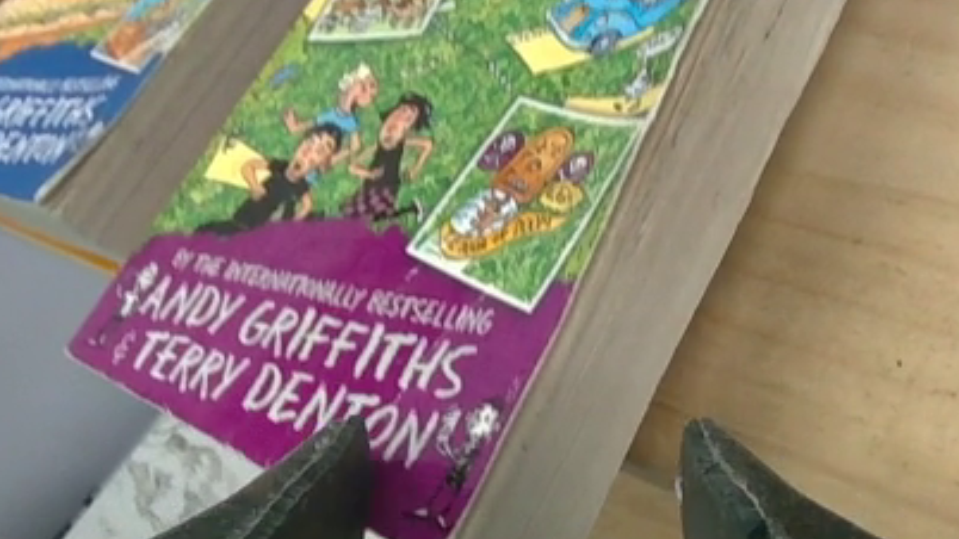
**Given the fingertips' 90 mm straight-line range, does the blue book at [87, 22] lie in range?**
No.

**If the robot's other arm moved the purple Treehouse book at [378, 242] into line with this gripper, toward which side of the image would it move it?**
Right.

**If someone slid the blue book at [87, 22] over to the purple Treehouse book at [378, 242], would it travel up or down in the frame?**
Down.

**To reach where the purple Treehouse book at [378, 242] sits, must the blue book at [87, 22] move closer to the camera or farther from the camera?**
Closer.

